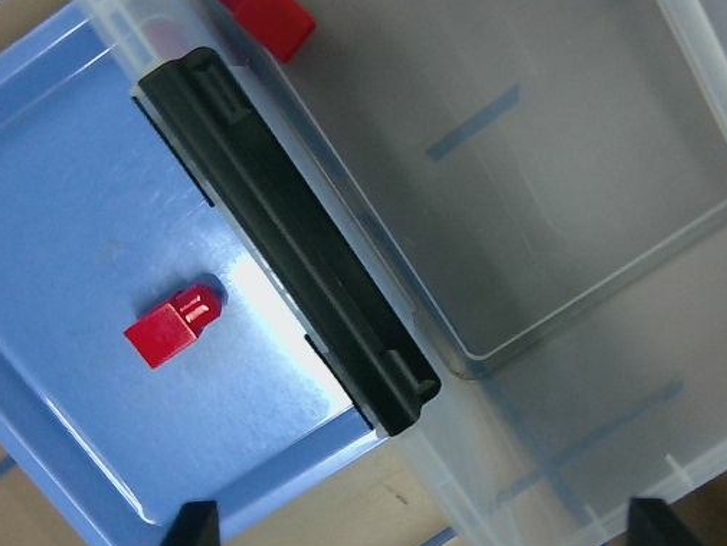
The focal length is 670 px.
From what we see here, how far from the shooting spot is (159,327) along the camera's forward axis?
0.423 m

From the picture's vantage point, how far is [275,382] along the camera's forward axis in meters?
0.466

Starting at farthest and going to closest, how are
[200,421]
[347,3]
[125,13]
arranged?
[200,421]
[347,3]
[125,13]

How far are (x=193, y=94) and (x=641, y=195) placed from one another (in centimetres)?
31.5

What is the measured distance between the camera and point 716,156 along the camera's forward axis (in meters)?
0.440

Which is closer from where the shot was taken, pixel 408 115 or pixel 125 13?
pixel 125 13

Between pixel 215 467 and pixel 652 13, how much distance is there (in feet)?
1.392

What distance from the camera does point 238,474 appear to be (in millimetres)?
479

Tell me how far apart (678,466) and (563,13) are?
277mm

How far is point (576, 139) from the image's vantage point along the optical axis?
435mm

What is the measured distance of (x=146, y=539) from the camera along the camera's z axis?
1.558ft

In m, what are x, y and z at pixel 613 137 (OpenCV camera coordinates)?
(0.166, -0.090, 0.436)

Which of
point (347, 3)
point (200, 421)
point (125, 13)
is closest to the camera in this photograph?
point (125, 13)

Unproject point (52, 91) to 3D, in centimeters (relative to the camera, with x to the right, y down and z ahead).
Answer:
(-19.4, -11.3, 41.8)

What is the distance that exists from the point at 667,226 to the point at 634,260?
0.103 ft

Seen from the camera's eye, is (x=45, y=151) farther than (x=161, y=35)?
Yes

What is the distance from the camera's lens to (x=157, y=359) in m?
0.425

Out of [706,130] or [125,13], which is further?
[706,130]

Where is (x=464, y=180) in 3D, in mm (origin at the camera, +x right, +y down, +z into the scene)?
(67, -61, 438)

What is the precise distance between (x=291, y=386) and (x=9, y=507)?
22.1 centimetres

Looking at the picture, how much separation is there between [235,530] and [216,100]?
0.315 metres

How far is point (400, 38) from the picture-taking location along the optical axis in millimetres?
417

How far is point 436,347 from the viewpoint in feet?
1.516
